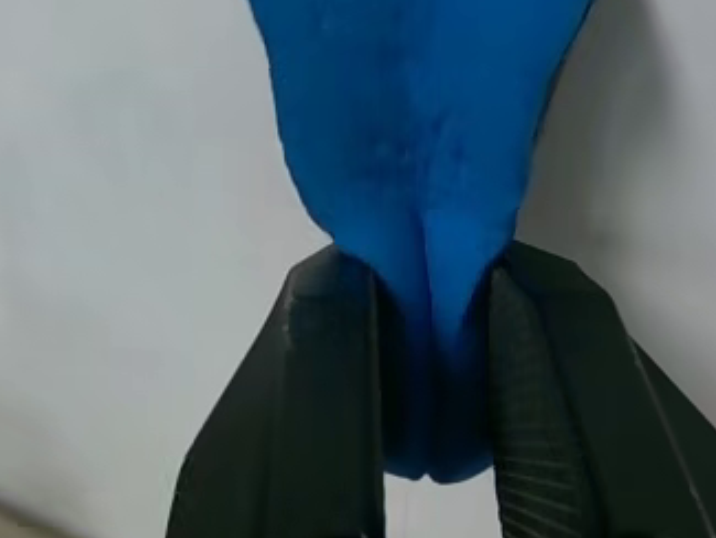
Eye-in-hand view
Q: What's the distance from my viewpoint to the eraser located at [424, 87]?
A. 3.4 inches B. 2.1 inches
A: A
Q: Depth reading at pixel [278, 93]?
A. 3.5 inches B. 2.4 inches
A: A
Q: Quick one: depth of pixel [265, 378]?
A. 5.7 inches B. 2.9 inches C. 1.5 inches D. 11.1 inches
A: B
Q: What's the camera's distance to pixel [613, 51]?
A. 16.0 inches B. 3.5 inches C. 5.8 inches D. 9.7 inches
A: B
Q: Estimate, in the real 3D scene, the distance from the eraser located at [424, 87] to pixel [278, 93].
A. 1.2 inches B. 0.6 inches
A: B
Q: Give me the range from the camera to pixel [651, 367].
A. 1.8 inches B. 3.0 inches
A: B
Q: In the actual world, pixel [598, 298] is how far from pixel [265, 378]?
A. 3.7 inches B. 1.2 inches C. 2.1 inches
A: B
